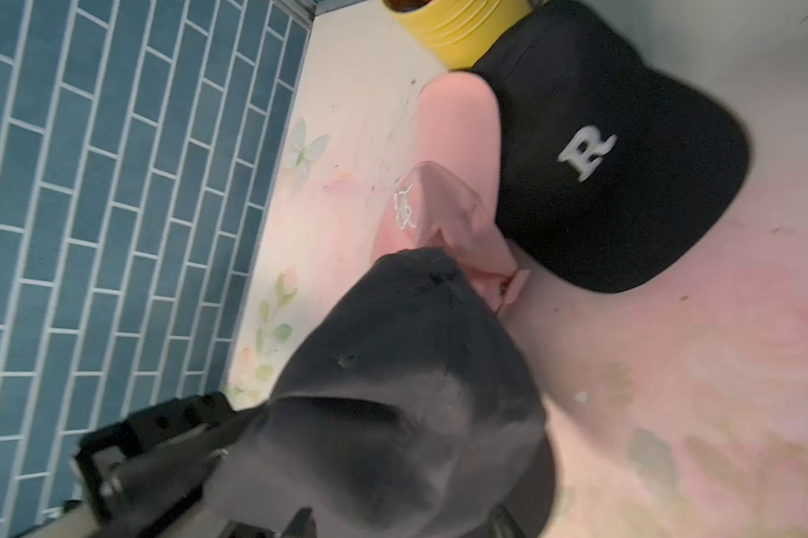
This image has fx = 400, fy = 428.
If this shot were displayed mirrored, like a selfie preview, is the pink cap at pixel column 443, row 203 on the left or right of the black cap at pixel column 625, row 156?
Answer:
right
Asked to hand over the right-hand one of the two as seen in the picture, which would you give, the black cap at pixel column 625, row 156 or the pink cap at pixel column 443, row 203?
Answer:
the black cap
